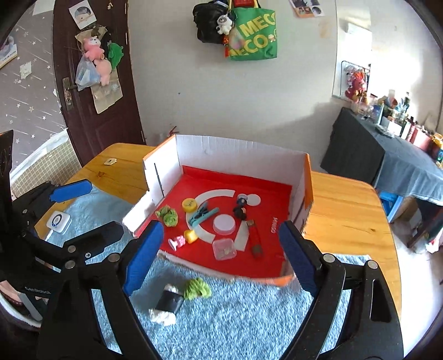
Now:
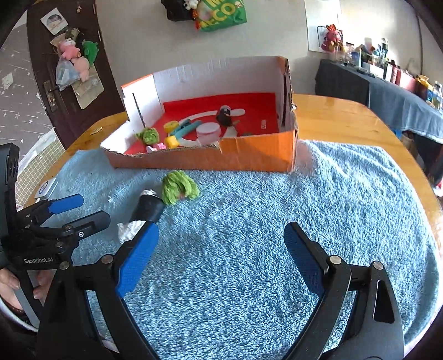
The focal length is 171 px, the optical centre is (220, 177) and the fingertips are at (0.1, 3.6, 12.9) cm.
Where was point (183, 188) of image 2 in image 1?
[200, 293]
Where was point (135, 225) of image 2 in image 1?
[164, 315]
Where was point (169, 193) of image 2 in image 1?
[189, 295]
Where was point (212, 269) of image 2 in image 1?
[215, 346]
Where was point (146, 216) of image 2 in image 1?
[171, 309]
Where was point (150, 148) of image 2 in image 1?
[171, 243]
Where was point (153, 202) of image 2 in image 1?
[176, 299]
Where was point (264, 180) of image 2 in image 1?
[261, 291]
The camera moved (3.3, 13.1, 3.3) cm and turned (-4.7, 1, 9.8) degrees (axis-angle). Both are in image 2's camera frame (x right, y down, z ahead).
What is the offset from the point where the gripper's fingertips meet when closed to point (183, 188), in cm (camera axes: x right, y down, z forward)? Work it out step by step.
Match in image 1: (200, 293)
Lens distortion: too large to triangulate
Depth: about 17.0 cm
Right of the camera: about -3.8 cm
Down from the camera: about 1.2 cm
Offset = (right, down, depth) - fingertips = (-3.8, 1.2, 17.0) - (0.1, 3.6, 12.9) = (-3.9, -2.4, 4.1) cm
Between the fingers? no
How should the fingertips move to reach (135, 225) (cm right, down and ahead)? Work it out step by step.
Match in image 1: (164, 315)
Lens distortion: too large to triangulate
Depth: about 13.9 cm
Right of the camera: about -7.8 cm
Down from the camera: about 4.5 cm
Offset = (right, down, depth) - fingertips = (-7.8, 4.5, 13.9) - (0.1, 3.6, 12.9) = (-7.9, 0.9, 1.0) cm
Between the fingers? no
